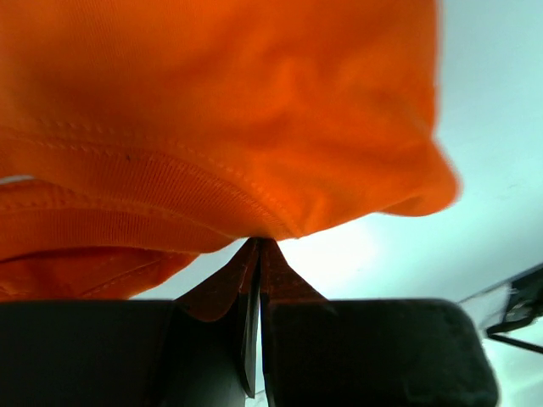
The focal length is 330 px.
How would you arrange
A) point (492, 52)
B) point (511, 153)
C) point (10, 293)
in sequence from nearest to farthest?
1. point (10, 293)
2. point (492, 52)
3. point (511, 153)

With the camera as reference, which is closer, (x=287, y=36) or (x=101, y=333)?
(x=101, y=333)

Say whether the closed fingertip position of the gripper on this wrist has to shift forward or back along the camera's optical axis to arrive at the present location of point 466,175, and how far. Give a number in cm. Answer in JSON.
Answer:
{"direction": "forward", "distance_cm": 6.4}

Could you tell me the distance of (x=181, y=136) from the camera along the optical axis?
102 millimetres

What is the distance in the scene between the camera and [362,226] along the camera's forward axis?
0.207 metres

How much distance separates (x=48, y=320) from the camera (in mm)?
33

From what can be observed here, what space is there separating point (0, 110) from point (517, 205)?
0.306 m

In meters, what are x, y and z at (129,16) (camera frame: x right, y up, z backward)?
(-0.038, 0.050, -0.086)

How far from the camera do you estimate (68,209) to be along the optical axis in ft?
0.388

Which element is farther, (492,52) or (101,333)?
(492,52)

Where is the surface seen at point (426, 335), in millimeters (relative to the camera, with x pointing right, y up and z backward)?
(15, -12, -31)

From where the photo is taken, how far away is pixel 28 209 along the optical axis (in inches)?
4.57

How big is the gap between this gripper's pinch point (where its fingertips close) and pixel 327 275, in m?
0.088

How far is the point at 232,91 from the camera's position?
10.7 cm

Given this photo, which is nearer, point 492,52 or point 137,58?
point 137,58

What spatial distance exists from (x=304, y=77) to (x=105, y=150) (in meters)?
0.070

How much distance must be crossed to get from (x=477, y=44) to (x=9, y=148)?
20.3cm

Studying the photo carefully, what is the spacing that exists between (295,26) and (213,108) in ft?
0.128

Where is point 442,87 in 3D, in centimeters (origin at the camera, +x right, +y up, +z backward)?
(8.8, 6.3, -17.1)

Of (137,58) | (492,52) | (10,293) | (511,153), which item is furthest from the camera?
(511,153)

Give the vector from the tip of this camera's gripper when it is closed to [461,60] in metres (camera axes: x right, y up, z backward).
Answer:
(0.101, 0.091, -0.017)

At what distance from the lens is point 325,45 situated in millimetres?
115

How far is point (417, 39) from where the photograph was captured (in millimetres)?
124

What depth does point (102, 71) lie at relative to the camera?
0.294ft

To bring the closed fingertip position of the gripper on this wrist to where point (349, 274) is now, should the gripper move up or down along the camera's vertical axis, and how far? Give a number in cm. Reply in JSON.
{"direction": "down", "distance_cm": 2.9}

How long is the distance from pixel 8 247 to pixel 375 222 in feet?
0.603

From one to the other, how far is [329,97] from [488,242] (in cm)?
21.8
